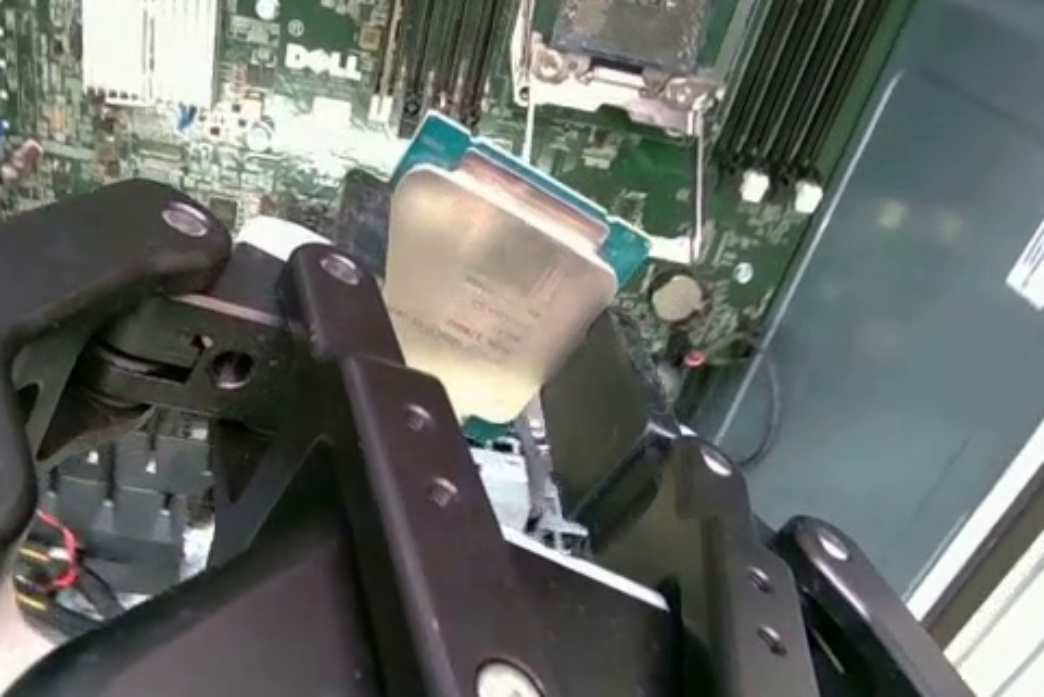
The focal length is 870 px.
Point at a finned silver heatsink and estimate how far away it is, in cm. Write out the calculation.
Pixel: (150, 29)
Opposite edges: (83, 33), (218, 37)
Size in pixels = sqrt((218 - 83)**2 + (37 - 33)**2) = 135 px
True size ~ 4.5 cm
Depth = focal length * true size / size in pixels = 870 * 4.5 / 135 = 29.0 cm
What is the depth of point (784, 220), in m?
0.329
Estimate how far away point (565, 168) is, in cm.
31.8
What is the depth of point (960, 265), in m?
0.246
